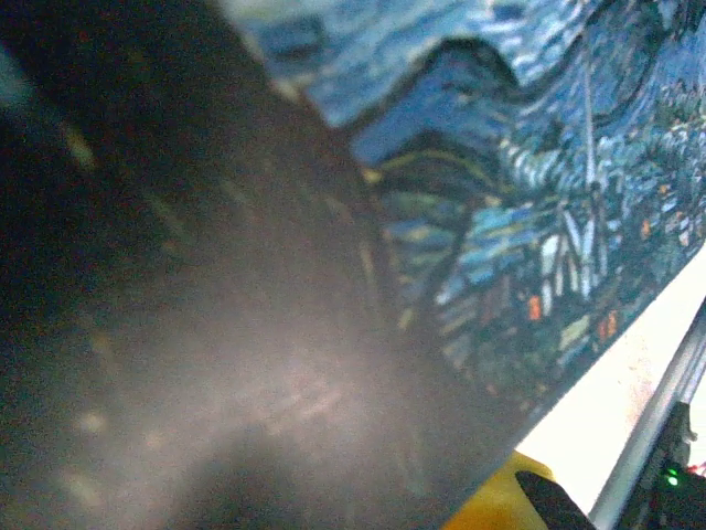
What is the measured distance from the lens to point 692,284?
0.413 metres

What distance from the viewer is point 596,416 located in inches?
10.47

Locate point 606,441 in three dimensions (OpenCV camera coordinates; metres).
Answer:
(0.169, 0.118, 0.283)

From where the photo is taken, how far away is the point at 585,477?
26.3 cm

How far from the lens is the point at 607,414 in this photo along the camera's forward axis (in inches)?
11.00

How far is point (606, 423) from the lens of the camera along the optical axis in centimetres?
27.9

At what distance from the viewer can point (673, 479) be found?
1.150 feet

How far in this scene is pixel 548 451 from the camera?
0.225 m

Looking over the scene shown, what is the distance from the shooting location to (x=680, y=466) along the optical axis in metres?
0.365

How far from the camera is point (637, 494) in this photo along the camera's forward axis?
342 mm
